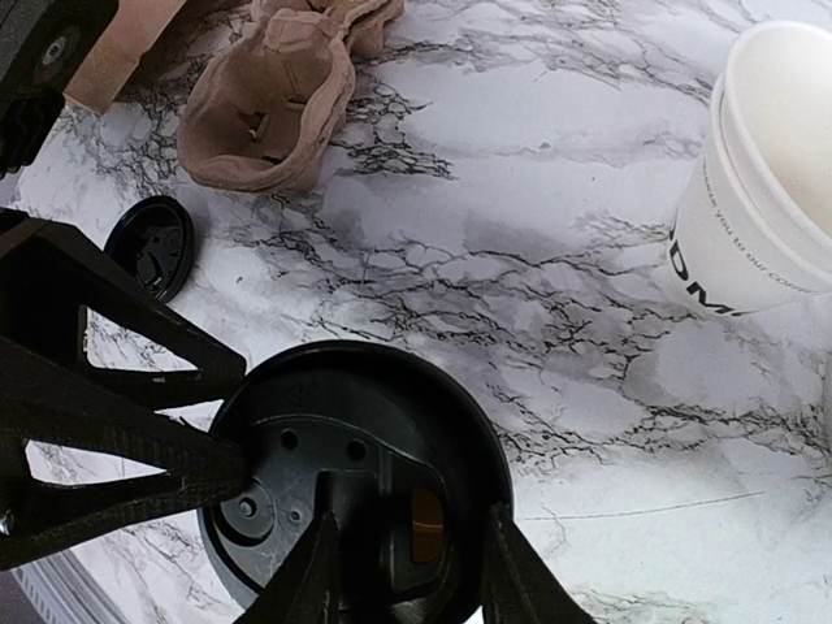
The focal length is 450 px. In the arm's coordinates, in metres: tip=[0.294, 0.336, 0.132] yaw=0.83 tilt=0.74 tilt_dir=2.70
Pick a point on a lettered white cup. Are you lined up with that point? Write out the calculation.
Lettered white cup: pixel (749, 250)
Spot straight below the gripper: (410, 535)
Gap right in the picture ≈ 0.104 m
Gap up in the picture ≈ 0.072 m
Picture right, in the arm's axes = (cos(yaw), sin(yaw)) = (cos(0.83), sin(0.83)) = (0.675, 0.738)
Picture up, in the arm's axes = (-sin(yaw), cos(yaw)) = (-0.738, 0.675)
Move = gap right × picture right + gap up × picture up = 0.104 × (0.675, 0.738) + 0.072 × (-0.738, 0.675) = (0.017, 0.125) m
Target = tip + move = (0.294, 0.336) + (0.017, 0.125) = (0.311, 0.461) m
Length of the move = √(0.017² + 0.125²) = 0.126 m
Lined up (within 0.02 m)? 0.126 ≥ 0.02, so no
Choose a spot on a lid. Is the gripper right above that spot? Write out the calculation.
Lid: pixel (151, 239)
Spot straight below the gripper: (410, 535)
Gap right in the picture ≈ -0.227 m
Gap up in the picture ≈ 0.152 m
Picture right, in the arm's axes = (cos(yaw), sin(yaw)) = (cos(0.83), sin(0.83)) = (0.675, 0.738)
Picture up, in the arm's axes = (-sin(yaw), cos(yaw)) = (-0.738, 0.675)
Move = gap right × picture right + gap up × picture up = -0.227 × (0.675, 0.738) + 0.152 × (-0.738, 0.675) = (-0.265, -0.065) m
Target = tip + move = (0.294, 0.336) + (-0.265, -0.065) = (0.029, 0.271) m
Length of the move = √((-0.265)² + (-0.065)²) = 0.273 m
Lined up (within 0.02 m)? 0.273 ≥ 0.02, so no
